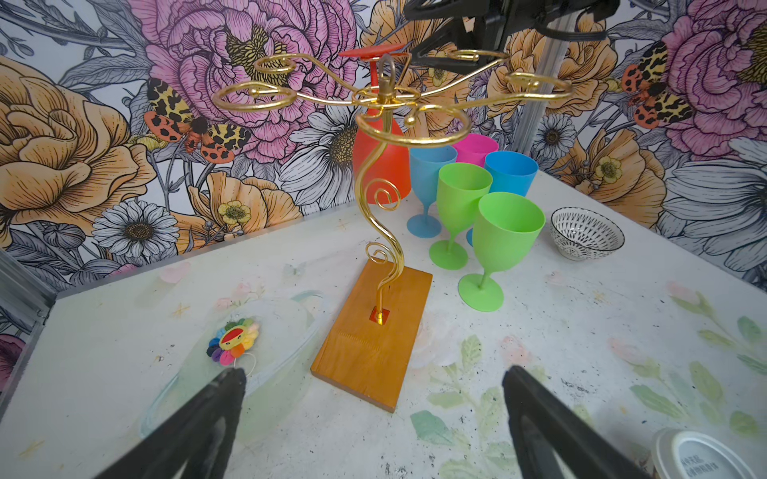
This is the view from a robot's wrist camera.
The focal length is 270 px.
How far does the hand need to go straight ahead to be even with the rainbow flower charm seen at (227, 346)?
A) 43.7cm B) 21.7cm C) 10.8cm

B)

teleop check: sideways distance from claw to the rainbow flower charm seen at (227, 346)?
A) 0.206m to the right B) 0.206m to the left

B)

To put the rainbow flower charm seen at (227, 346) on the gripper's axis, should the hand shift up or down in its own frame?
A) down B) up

A)

